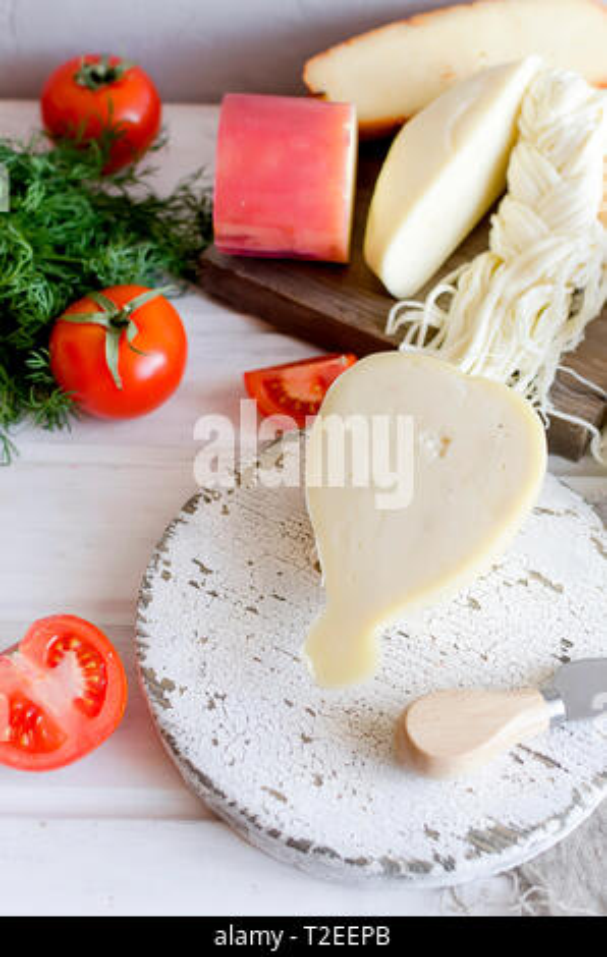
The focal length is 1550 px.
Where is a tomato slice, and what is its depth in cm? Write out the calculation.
Position in the image: (296, 385)
Opposite edges: (251, 398), (355, 361)
Size in the image = √((355 − 251)² + (398 − 361)²) = 110 px
Real size ≈ 5.4 cm
Distance = focal length × real size ÷ size in the image = 1550 × 5.4 ÷ 110 = 76.1 cm
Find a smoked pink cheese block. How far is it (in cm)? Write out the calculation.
Position in the image: (286, 178)
Opposite edges: (282, 96), (288, 257)
Size in the image = √((288 − 282)² + (257 − 96)²) = 161 px
Real size ≈ 8.0 cm
Distance = focal length × real size ÷ size in the image = 1550 × 8.0 ÷ 161 = 77.0 cm
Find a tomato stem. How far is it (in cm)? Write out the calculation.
Position in the image: (117, 324)
Opposite edges: (106, 363), (163, 286)
Size in the image = √((163 − 106)² + (363 − 286)²) = 96 px
Real size ≈ 4.6 cm
Distance = focal length × real size ÷ size in the image = 1550 × 4.6 ÷ 96 = 74.3 cm
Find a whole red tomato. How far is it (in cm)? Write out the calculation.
Position in the image: (119, 351)
Opposite edges: (58, 381), (180, 320)
Size in the image = √((180 − 58)² + (381 − 320)²) = 136 px
Real size ≈ 6.5 cm
Distance = focal length × real size ÷ size in the image = 1550 × 6.5 ÷ 136 = 74.1 cm
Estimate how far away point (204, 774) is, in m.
0.62
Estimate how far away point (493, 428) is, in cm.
65.0
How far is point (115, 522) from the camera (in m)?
0.73
